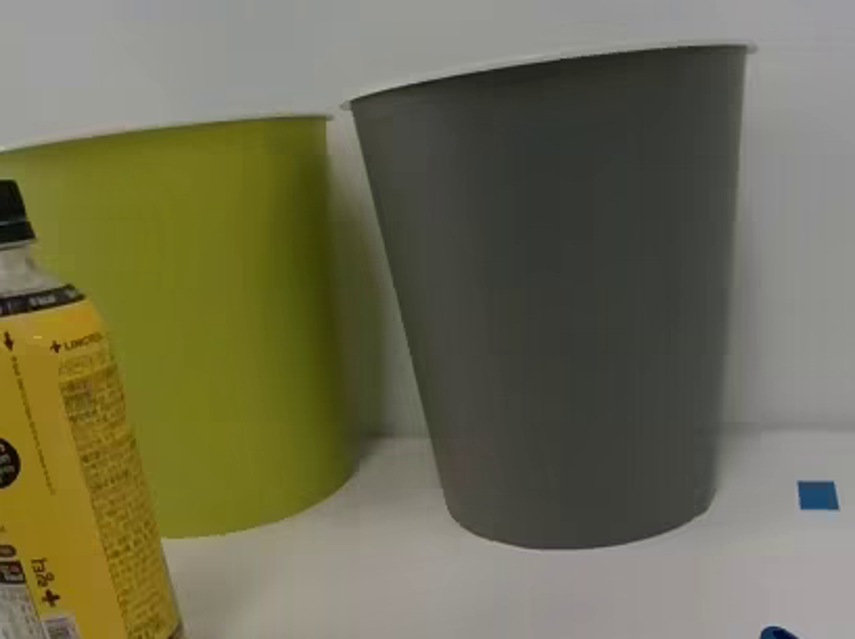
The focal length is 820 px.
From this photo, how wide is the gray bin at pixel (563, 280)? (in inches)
About 6.3 inches.
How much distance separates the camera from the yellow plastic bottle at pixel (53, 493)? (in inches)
That's 11.2 inches.
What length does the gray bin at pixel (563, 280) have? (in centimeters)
Probably 22.6 centimeters.
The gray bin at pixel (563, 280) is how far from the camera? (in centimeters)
36.3 centimeters.
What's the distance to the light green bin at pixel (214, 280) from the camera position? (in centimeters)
That's 43.9 centimeters.
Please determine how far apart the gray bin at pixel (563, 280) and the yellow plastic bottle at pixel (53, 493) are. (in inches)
They're about 8.7 inches apart.
